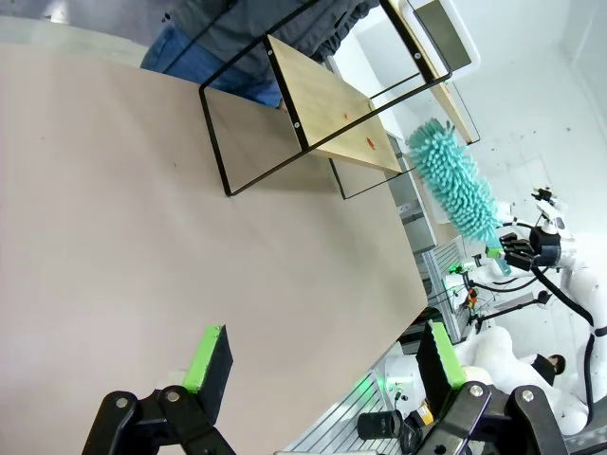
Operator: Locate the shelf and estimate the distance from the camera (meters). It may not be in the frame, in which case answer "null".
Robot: (322, 104), 0.51 metres
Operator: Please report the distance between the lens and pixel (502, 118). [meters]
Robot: 3.13 metres
